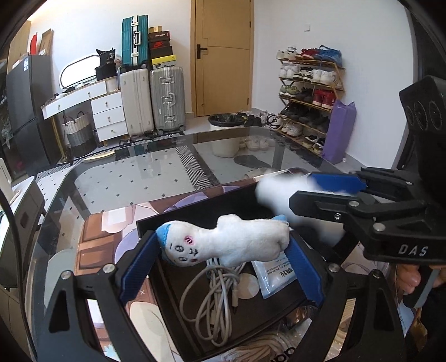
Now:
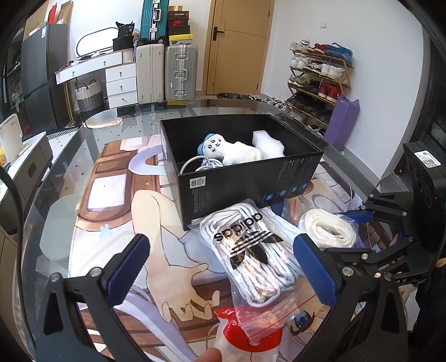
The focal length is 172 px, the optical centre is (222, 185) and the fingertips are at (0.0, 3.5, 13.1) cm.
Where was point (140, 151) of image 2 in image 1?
[124, 232]
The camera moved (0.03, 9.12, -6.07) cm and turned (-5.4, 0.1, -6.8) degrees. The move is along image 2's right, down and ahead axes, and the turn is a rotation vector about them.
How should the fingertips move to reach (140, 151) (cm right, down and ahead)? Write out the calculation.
Match in image 1: (124, 232)
Lens distortion: too large to triangulate
Depth by eye ≈ 27.0 cm
Right of the camera ≈ -14.3 cm
Down from the camera ≈ -5.9 cm
Offset = (right, down, depth) − fingertips = (-14.3, -5.9, 27.0) − (0.0, 3.5, 13.1) = (-14.3, -9.4, 13.9) cm
If I closed now, would that point be between the fingertips? no
